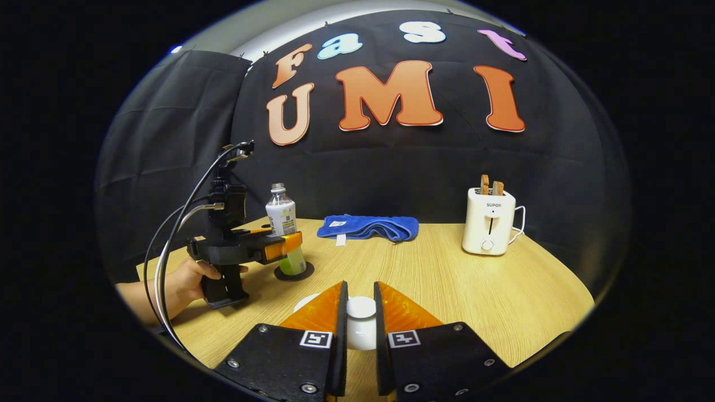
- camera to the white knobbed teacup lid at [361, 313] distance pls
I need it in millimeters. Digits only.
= 98
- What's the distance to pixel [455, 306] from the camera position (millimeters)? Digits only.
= 209
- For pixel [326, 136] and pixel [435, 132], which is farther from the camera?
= pixel [326, 136]
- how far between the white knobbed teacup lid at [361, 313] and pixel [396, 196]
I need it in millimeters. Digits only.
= 554
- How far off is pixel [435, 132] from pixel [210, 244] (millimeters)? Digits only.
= 644
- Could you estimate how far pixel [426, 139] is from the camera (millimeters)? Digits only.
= 527
